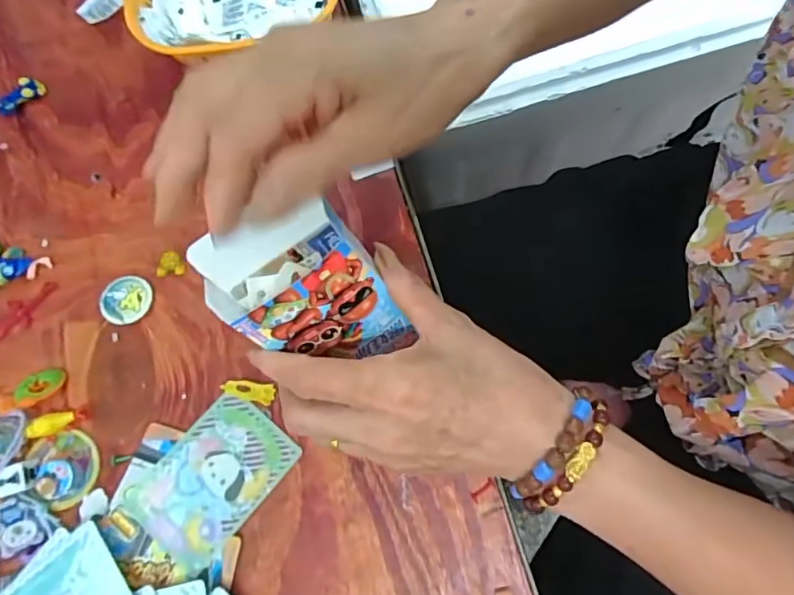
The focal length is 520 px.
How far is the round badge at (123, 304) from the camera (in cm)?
33.8
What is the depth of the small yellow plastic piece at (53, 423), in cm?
31.5
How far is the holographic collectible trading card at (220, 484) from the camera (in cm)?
30.9
